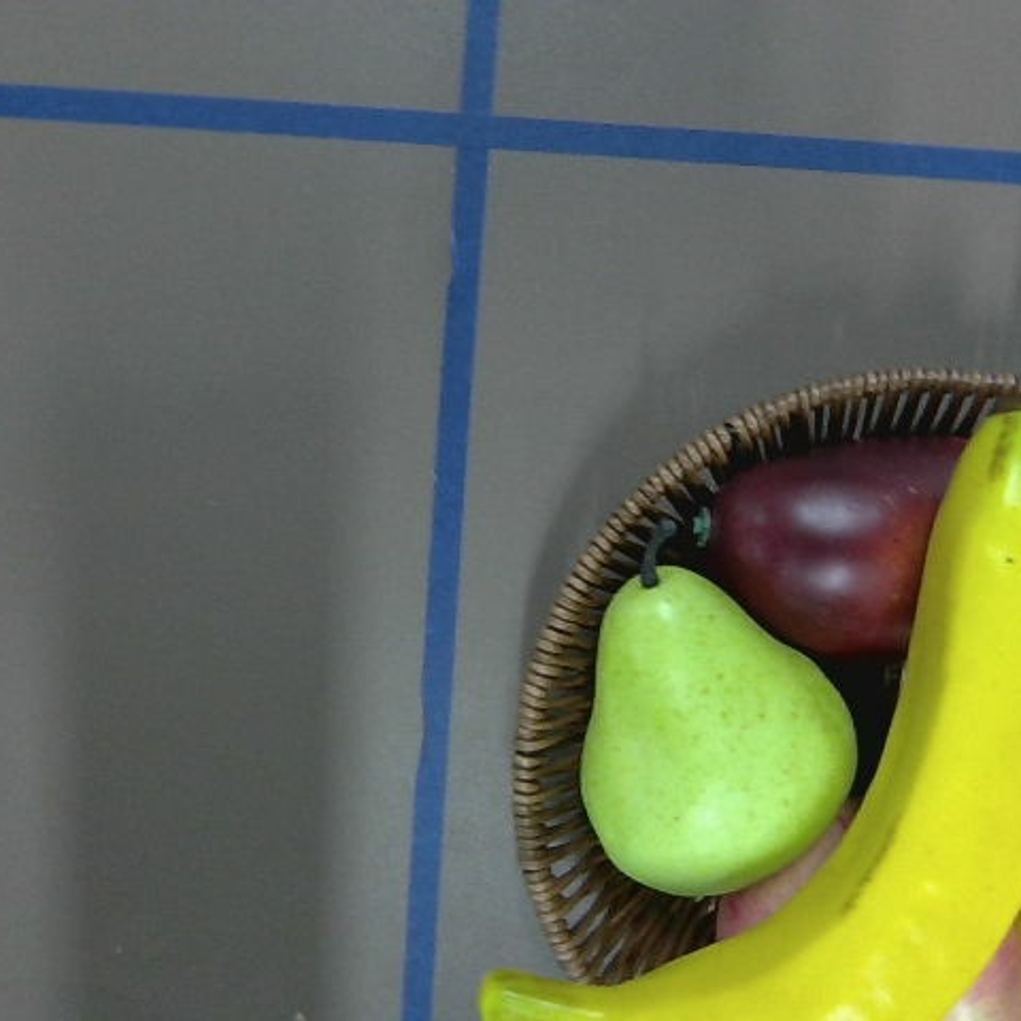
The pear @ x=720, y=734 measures 70 mm across.
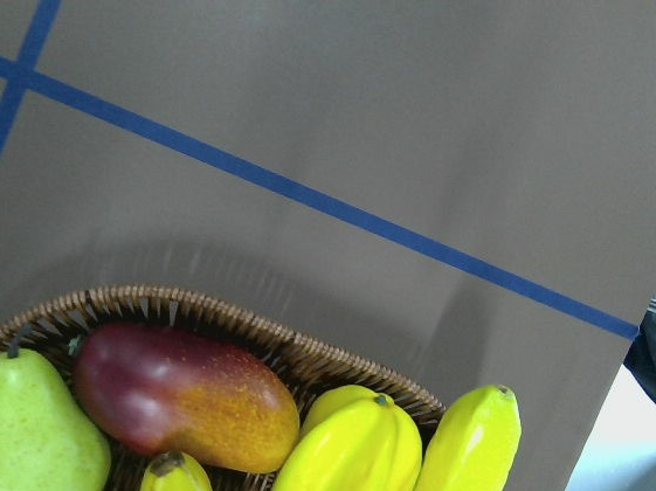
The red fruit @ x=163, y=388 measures 55 mm across.
